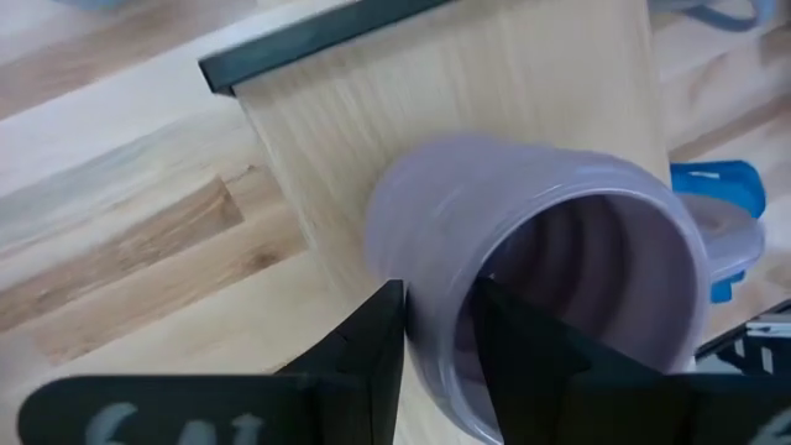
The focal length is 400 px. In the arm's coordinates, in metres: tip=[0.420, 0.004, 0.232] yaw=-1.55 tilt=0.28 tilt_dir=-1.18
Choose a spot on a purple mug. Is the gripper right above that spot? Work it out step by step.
Purple mug: at (544, 272)
Spot straight below the gripper: (436, 296)
Offset right in the picture: about 0.057 m
Offset up in the picture: about -0.010 m, after correcting for the viewing angle (in raw pixels, the point is above the landing spot)
Picture right, in the arm's axes = (cos(yaw), sin(yaw)) = (cos(-1.55), sin(-1.55)) = (0.021, -1.000)
Picture up, in the arm's axes = (-sin(yaw), cos(yaw)) = (1.000, 0.021)
Move = offset right * picture right + offset up * picture up = 0.057 * (0.021, -1.000) + (-0.010) * (1.000, 0.021) = (-0.009, -0.057) m
Target = tip + move = (0.420, 0.004) + (-0.009, -0.057) = (0.411, -0.053) m
Length of the move = sqrt((-0.009)^2 + (-0.057)^2) = 0.058 m
Lined up (within 0.02 m)? 0.058 >= 0.02, so no
